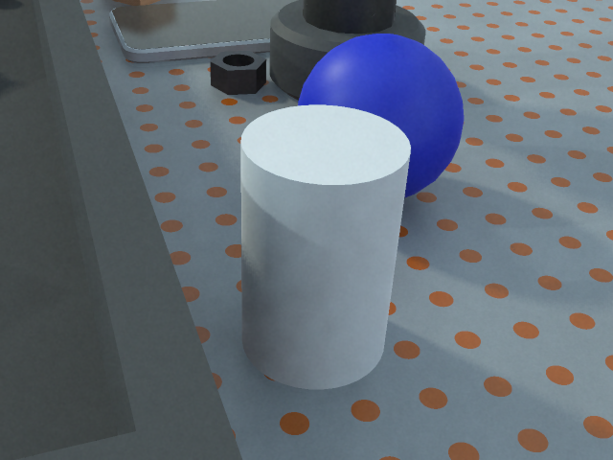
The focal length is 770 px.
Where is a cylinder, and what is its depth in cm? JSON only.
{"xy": [319, 241], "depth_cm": 19.7}
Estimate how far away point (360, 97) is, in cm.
27.4
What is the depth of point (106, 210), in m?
0.166
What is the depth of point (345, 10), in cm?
37.2
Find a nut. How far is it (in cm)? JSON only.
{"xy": [238, 72], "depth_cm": 38.9}
